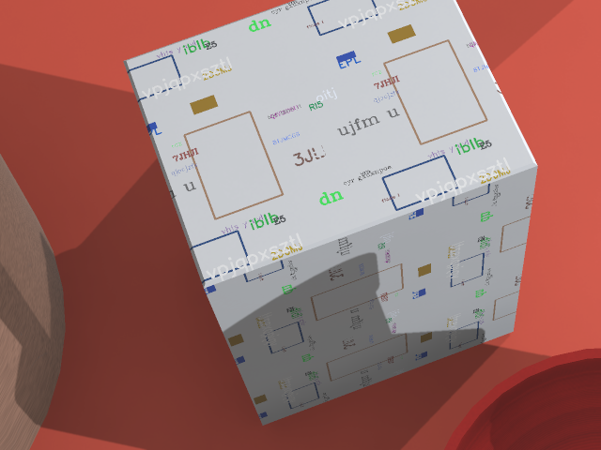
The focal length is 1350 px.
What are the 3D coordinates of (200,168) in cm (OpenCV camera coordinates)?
(-2.4, -1.4, 32.8)

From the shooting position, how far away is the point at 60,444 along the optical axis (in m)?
0.43

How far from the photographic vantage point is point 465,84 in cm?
33.1

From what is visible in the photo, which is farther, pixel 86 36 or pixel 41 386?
pixel 86 36

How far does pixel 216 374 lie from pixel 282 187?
123mm

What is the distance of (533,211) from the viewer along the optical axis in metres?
0.44

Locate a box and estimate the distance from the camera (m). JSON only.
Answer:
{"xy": [342, 189], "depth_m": 0.322}

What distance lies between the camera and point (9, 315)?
38.1 cm

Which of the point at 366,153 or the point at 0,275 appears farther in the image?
the point at 0,275

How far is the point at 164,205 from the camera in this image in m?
0.46

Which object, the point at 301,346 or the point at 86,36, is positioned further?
the point at 86,36

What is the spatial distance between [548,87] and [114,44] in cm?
15.5

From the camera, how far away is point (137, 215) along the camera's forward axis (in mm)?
457

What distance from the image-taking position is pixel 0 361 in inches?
14.98

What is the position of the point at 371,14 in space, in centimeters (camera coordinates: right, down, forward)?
(1.8, -5.3, 34.2)

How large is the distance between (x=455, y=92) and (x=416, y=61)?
1.3 centimetres

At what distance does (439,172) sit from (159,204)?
0.16m

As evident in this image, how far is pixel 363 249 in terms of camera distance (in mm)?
329
